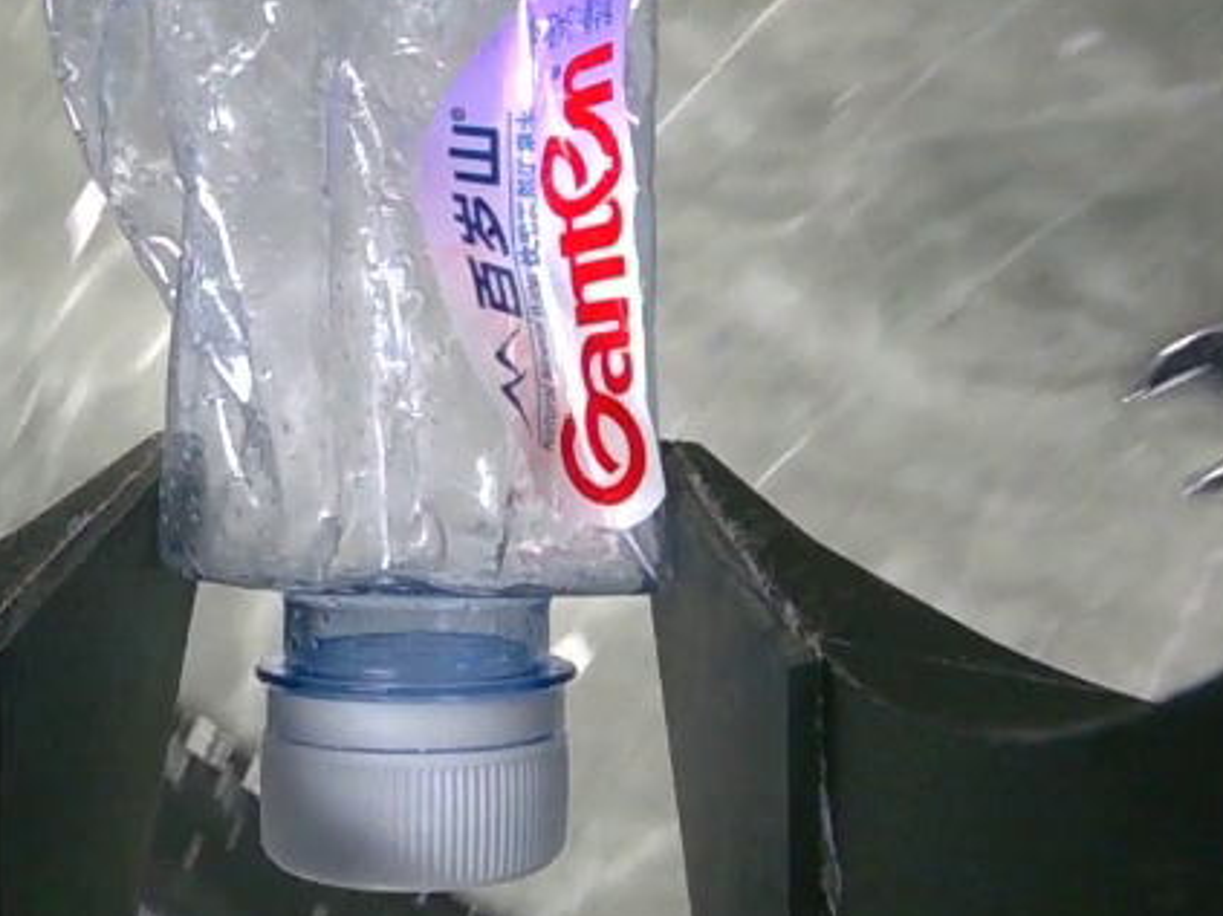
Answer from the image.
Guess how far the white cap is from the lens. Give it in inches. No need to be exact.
5 in
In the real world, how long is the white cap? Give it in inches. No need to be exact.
1 in
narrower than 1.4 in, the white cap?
Yes
